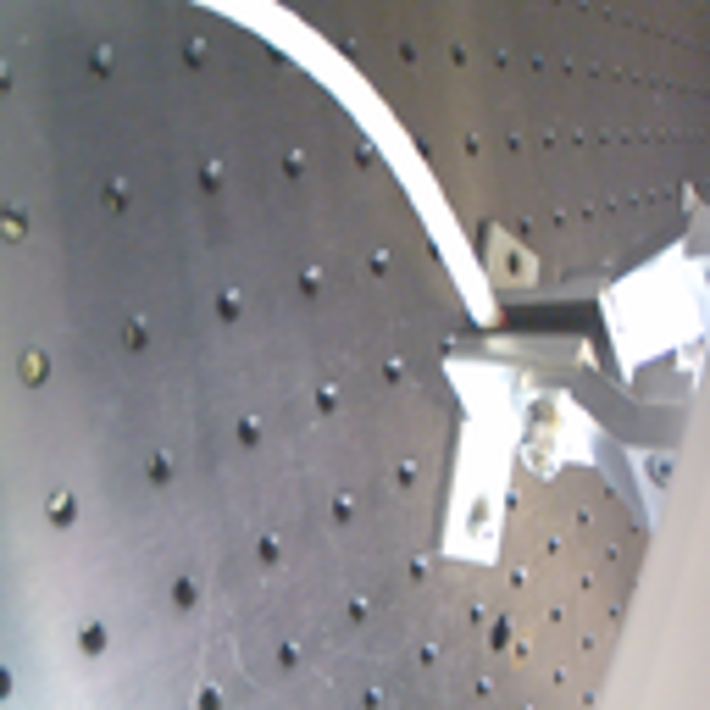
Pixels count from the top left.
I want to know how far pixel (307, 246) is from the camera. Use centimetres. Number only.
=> 14.3
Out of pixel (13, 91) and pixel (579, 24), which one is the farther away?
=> pixel (579, 24)
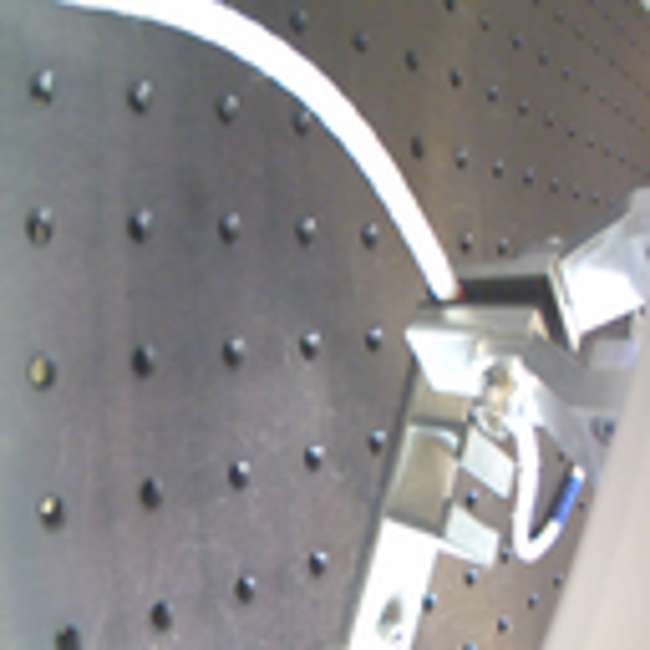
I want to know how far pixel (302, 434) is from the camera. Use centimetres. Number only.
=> 13.8
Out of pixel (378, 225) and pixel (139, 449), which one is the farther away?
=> pixel (378, 225)
